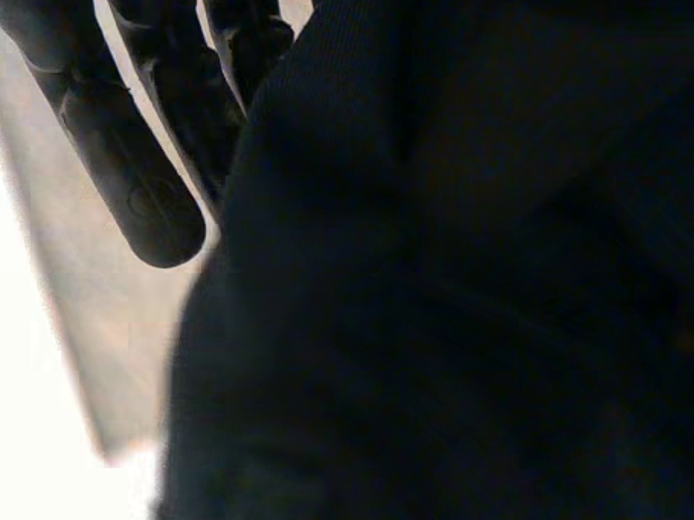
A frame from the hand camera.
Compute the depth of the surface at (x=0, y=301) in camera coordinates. about 55.4 cm
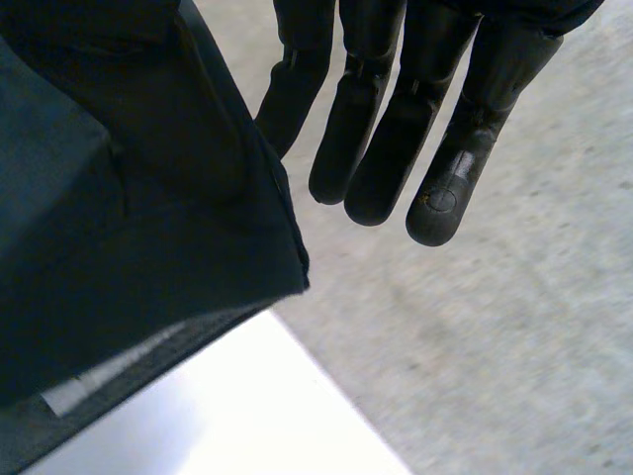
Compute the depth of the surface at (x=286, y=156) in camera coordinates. about 55.4 cm
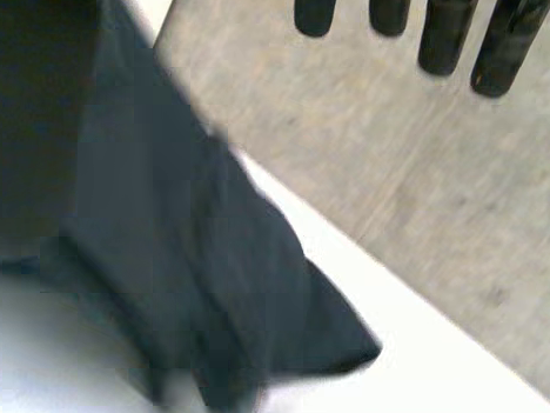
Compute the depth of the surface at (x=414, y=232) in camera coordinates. about 68.2 cm
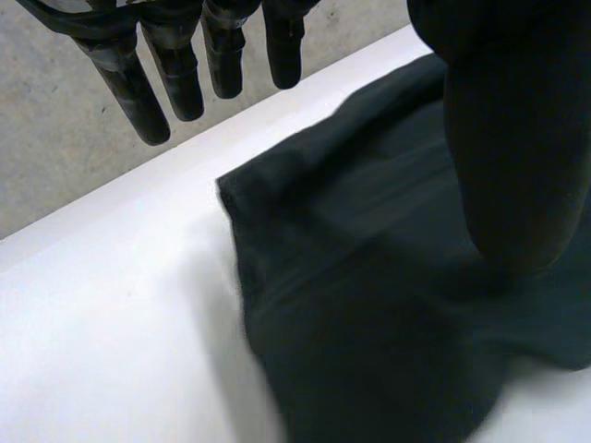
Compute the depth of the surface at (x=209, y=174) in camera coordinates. about 49.0 cm
